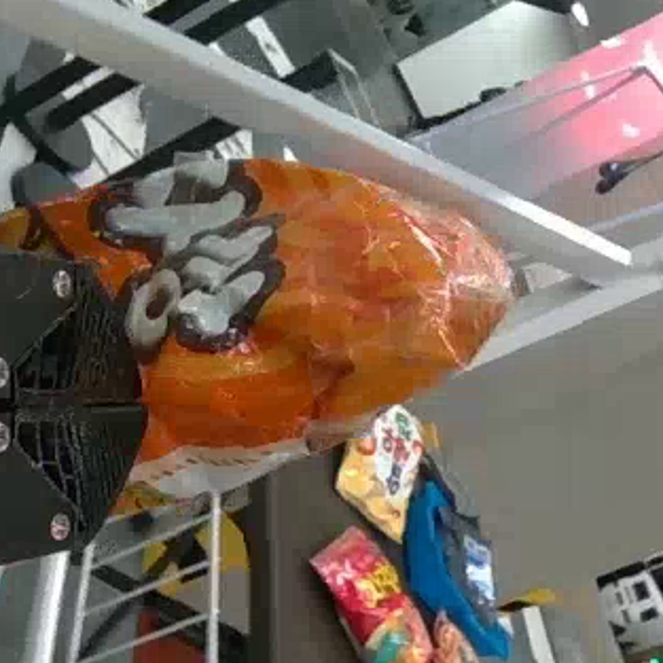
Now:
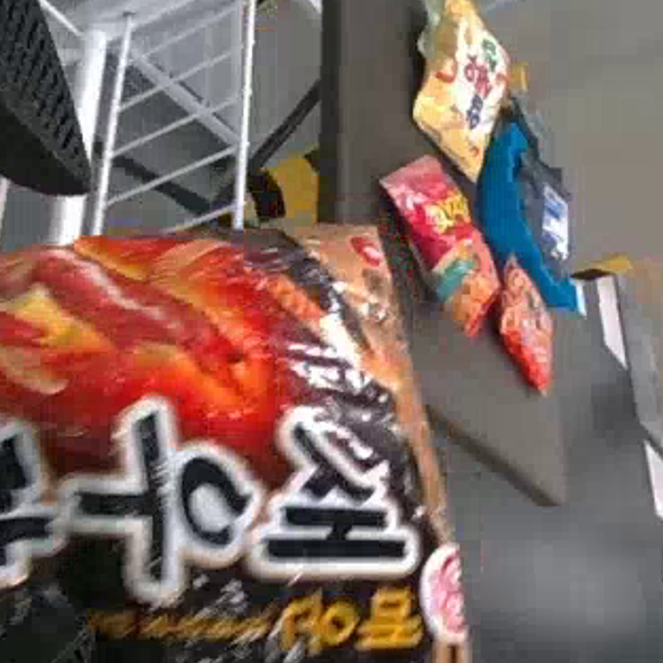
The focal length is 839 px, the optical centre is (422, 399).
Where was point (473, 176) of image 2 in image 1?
[397, 537]
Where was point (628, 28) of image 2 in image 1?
[523, 388]
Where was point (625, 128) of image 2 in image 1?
[532, 471]
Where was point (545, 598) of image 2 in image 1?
out of view
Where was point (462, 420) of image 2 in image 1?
out of view
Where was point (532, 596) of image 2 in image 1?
out of view
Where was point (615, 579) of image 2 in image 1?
out of view
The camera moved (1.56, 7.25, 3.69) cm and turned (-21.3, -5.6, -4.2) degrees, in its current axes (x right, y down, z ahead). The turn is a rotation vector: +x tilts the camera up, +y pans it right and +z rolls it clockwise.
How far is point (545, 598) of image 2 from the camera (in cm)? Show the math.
Same point in image 1: out of view, so can't triangulate
Depth by eye ~ 361.9 cm
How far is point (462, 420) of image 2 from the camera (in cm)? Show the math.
Same point in image 1: out of view, so can't triangulate
Depth by eye ~ 117.3 cm
